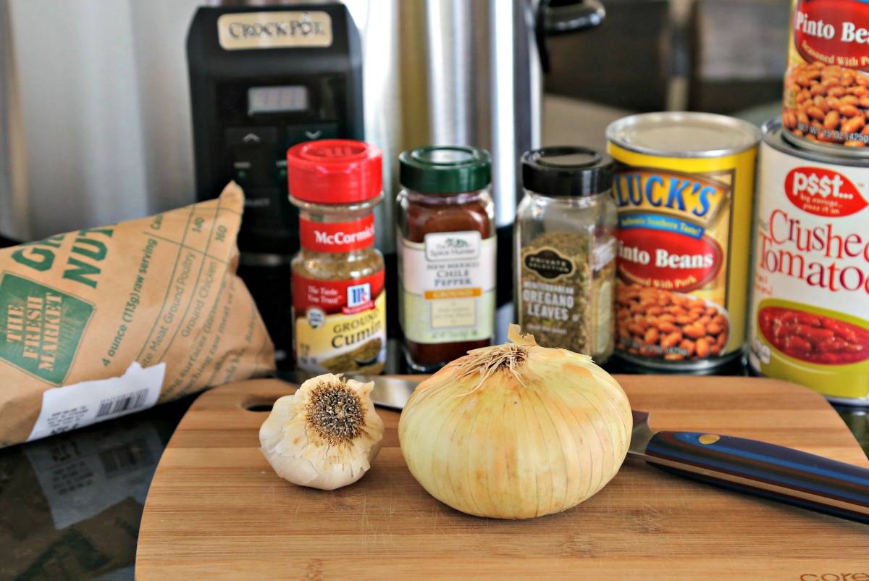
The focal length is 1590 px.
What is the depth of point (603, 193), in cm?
73.9
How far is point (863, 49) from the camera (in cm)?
67.7
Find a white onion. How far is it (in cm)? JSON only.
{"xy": [516, 429], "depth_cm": 63.0}
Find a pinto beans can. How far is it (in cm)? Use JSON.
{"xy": [683, 237], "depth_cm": 74.2}
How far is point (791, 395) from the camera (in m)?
0.737
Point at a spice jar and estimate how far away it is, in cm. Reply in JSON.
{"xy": [337, 257], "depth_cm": 74.1}
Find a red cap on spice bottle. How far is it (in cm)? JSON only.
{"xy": [334, 172], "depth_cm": 71.2}
